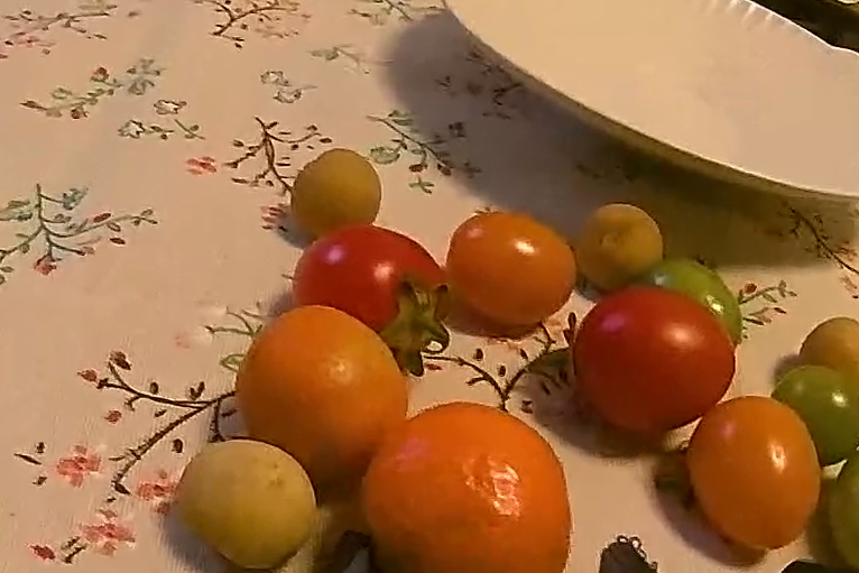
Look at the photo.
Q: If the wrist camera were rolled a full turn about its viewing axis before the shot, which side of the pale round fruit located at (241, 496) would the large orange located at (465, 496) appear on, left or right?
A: right
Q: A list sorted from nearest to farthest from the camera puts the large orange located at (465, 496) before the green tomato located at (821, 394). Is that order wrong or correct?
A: correct
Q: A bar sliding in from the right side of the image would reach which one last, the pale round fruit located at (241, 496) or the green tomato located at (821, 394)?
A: the pale round fruit
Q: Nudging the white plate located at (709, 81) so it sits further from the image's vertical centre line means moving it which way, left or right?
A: right
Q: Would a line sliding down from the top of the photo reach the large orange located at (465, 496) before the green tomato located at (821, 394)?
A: no
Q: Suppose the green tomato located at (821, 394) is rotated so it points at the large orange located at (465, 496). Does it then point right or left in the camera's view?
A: left
